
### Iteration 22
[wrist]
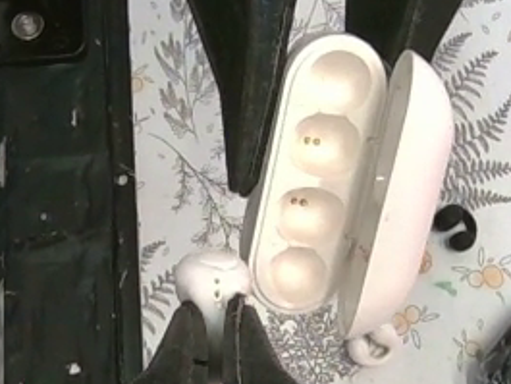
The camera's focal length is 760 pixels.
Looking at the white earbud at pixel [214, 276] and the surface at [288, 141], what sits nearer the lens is the white earbud at pixel [214, 276].
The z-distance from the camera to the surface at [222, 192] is 43.9 centimetres.
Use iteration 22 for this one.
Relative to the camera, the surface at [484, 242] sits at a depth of 43.3 centimetres.

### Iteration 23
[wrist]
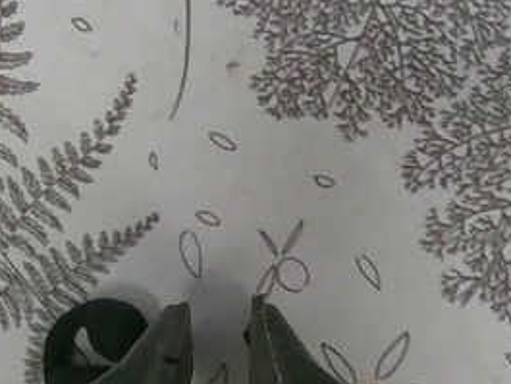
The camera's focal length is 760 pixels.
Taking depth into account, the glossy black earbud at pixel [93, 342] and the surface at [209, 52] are 6.4 centimetres apart.
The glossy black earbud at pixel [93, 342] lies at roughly 15.5 centimetres from the camera.
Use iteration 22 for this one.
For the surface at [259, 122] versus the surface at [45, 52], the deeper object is the surface at [45, 52].

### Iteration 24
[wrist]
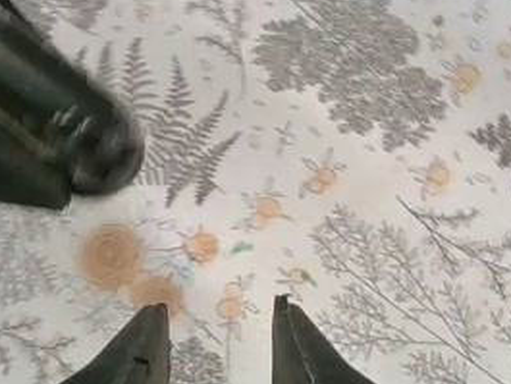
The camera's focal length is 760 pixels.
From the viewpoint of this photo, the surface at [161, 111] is 46.2 centimetres away.
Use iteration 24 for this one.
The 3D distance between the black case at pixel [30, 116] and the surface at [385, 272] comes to 25.4 centimetres.
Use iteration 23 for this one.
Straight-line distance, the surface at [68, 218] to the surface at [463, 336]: 8.3 centimetres.
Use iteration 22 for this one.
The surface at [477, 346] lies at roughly 41.2 centimetres from the camera.
